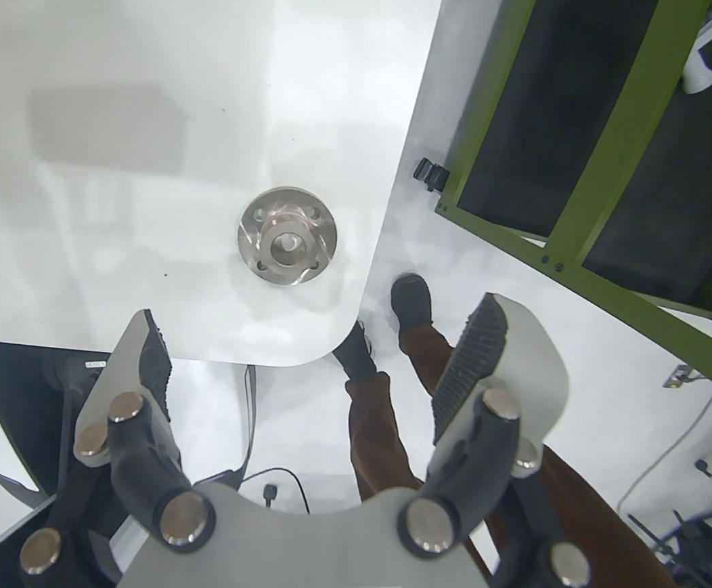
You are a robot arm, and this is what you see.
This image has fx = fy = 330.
(1) What's the z-distance of the round metal flange @ (286, 238) from the camera?
(1) 8.4 centimeters (2) 86.5 centimeters (3) 18.3 centimeters (4) 39.8 centimeters
Solution: 3
(2) Check if point (129, 578) is closer to camera than point (429, 251).
(1) Yes (2) No
Solution: 1
(3) How far from the camera would you say point (9, 256) is?
(1) 23.7 centimeters (2) 15.6 centimeters
Solution: 2
